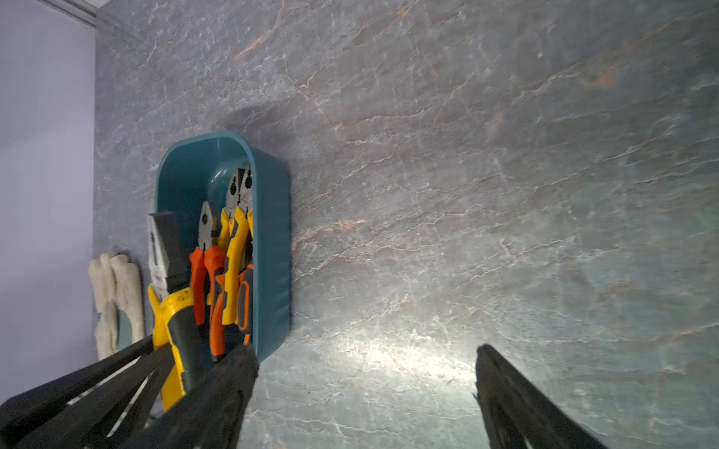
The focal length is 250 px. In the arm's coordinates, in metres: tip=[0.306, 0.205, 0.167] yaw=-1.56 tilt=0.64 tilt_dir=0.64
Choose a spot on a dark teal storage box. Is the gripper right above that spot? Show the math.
Dark teal storage box: at (200, 161)
Spot straight below the gripper: (429, 283)
Gap right in the picture ≈ -0.273 m
Gap up in the picture ≈ 0.124 m
Picture right, in the arm's axes = (cos(yaw), sin(yaw)) = (cos(-1.56), sin(-1.56)) = (0.011, -1.000)
Picture up, in the arm's axes = (-sin(yaw), cos(yaw)) = (1.000, 0.011)
Move = gap right × picture right + gap up × picture up = -0.273 × (0.011, -1.000) + 0.124 × (1.000, 0.011) = (0.121, 0.274) m
New position = tip + move = (0.306, 0.205) + (0.121, 0.274) = (0.427, 0.479) m
Distance to move = √(0.121² + 0.274²) = 0.300 m
Lined up (within 0.02 m)? 0.300 ≥ 0.02, so no
